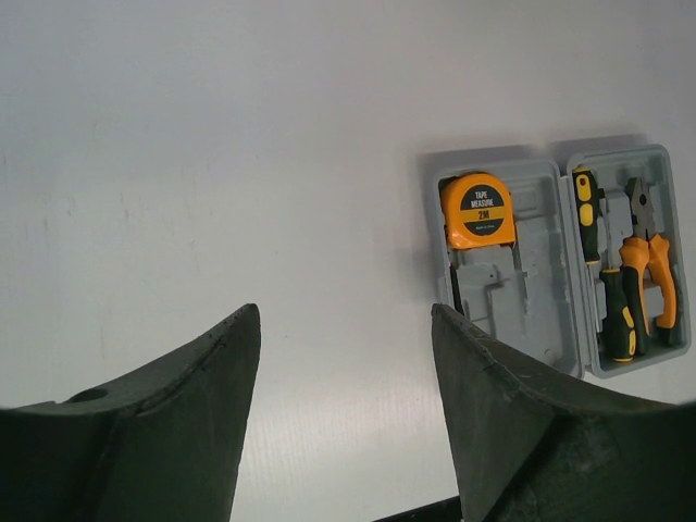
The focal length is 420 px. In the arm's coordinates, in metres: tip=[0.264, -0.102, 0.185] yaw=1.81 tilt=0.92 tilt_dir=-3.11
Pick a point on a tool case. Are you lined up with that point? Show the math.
Tool case: pixel (530, 293)
Where the gripper would land, going straight down: (285, 291)
Error right in the image ≈ 0.207 m
Error up in the image ≈ -0.005 m
Image right, in the arm's axes = (cos(yaw), sin(yaw)) = (cos(1.81), sin(1.81)) = (-0.237, 0.972)
Image up, in the arm's axes = (-sin(yaw), cos(yaw)) = (-0.972, -0.237)
Move = error right * image right + error up * image up = 0.207 * (-0.237, 0.972) + (-0.005) * (-0.972, -0.237) = (-0.044, 0.202) m
Target = tip + move = (0.264, -0.102) + (-0.044, 0.202) = (0.220, 0.100) m
Distance to move = sqrt((-0.044)^2 + 0.202^2) = 0.207 m
Lined up (within 0.02 m)? 0.207 >= 0.02, so no
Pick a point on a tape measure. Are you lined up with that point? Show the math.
Tape measure: pixel (476, 201)
Where the gripper would land, going straight down: (285, 291)
Error right in the image ≈ 0.146 m
Error up in the image ≈ 0.068 m
Image right, in the arm's axes = (cos(yaw), sin(yaw)) = (cos(1.81), sin(1.81)) = (-0.237, 0.972)
Image up, in the arm's axes = (-sin(yaw), cos(yaw)) = (-0.972, -0.237)
Move = error right * image right + error up * image up = 0.146 * (-0.237, 0.972) + 0.068 * (-0.972, -0.237) = (-0.101, 0.126) m
Target = tip + move = (0.264, -0.102) + (-0.101, 0.126) = (0.163, 0.024) m
Distance to move = sqrt((-0.101)^2 + 0.126^2) = 0.161 m
Lined up (within 0.02 m)? 0.161 >= 0.02, so no
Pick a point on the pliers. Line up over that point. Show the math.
Pliers: pixel (644, 250)
Where the gripper would land, going straight down: (285, 291)
Error right in the image ≈ 0.322 m
Error up in the image ≈ 0.032 m
Image right, in the arm's axes = (cos(yaw), sin(yaw)) = (cos(1.81), sin(1.81)) = (-0.237, 0.972)
Image up, in the arm's axes = (-sin(yaw), cos(yaw)) = (-0.972, -0.237)
Move = error right * image right + error up * image up = 0.322 * (-0.237, 0.972) + 0.032 * (-0.972, -0.237) = (-0.107, 0.305) m
Target = tip + move = (0.264, -0.102) + (-0.107, 0.305) = (0.157, 0.203) m
Distance to move = sqrt((-0.107)^2 + 0.305^2) = 0.323 m
Lined up before moving (within 0.02 m)? 0.323 >= 0.02, so no
